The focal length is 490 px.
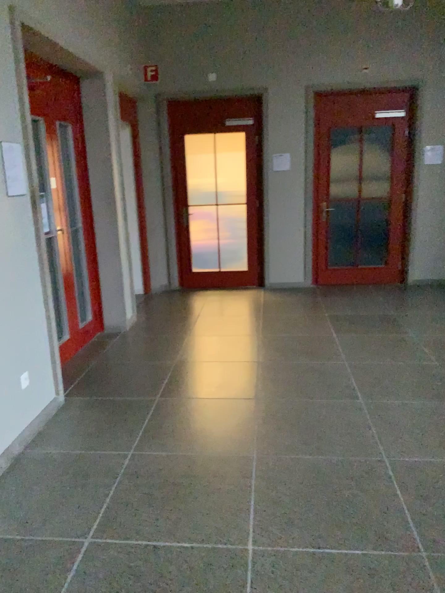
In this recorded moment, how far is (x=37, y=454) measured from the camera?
108 inches

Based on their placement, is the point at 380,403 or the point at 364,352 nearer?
the point at 380,403

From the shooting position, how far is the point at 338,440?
2795mm

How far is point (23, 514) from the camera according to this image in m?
2.24

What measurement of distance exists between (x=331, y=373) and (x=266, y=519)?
1.69 meters

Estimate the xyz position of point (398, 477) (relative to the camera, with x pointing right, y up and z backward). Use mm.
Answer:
(880, -930, -2457)

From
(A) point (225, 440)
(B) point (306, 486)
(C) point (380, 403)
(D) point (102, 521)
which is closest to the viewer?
(D) point (102, 521)

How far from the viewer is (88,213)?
15.0 ft

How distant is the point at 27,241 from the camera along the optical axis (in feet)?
9.69

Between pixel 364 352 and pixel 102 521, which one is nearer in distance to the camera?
pixel 102 521

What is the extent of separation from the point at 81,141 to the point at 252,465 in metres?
3.19

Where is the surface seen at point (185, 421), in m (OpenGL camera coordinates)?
(-0.22, -0.81, -3.06)

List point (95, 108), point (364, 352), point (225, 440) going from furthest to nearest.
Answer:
1. point (95, 108)
2. point (364, 352)
3. point (225, 440)

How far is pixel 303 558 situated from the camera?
1.96 metres

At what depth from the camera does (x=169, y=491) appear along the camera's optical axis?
7.83 ft

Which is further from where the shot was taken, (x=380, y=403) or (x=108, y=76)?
(x=108, y=76)

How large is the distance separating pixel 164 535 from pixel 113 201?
335 cm

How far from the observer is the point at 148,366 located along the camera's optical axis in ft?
13.0

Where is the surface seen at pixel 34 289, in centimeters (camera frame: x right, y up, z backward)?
(-114, 0, -303)

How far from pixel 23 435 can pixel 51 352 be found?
59 cm

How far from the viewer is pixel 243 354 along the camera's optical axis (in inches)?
163

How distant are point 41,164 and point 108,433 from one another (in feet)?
6.24

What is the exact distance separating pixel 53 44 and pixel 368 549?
3494 mm
